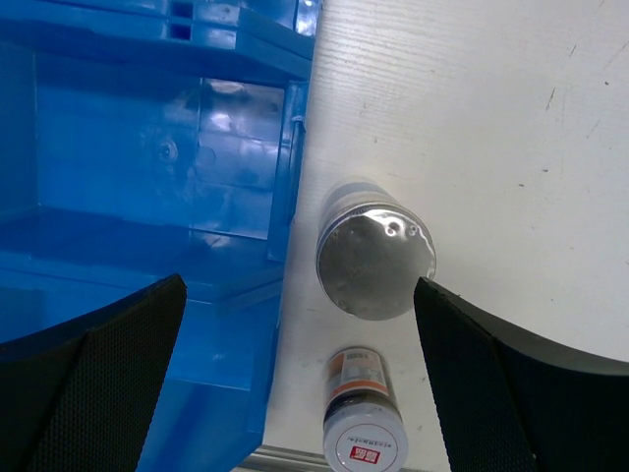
Please identify which of the short round-lidded jar at [366, 440] and the blue bin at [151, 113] is closest to the gripper fingertips.
=> Closest is the short round-lidded jar.
